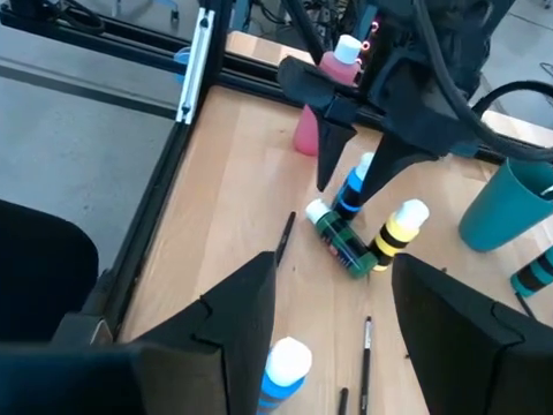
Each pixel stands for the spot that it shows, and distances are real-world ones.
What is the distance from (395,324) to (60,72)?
6.270 feet

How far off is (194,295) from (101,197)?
117.5 centimetres

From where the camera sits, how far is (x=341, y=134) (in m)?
0.290

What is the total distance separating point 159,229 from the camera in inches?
15.66

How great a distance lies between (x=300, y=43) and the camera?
7.209 ft

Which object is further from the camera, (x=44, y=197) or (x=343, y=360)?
(x=44, y=197)

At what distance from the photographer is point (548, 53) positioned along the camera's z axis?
371.9 cm

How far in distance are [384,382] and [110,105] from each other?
170.4 cm

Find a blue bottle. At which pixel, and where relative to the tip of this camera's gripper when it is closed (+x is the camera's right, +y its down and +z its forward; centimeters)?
(282,372), offset (-1.4, 8.8, 13.1)

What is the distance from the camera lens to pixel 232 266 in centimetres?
39.0

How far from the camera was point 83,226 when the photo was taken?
4.284ft

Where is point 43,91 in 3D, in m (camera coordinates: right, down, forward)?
(-0.990, -0.493, 1.656)

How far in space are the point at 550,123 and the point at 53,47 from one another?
340.0 cm

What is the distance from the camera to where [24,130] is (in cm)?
149.8

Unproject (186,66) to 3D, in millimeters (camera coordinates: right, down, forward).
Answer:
(-131, -206, 554)

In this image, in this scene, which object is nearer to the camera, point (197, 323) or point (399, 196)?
point (197, 323)

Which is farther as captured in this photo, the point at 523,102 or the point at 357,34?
the point at 523,102

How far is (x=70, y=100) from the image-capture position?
5.452 ft
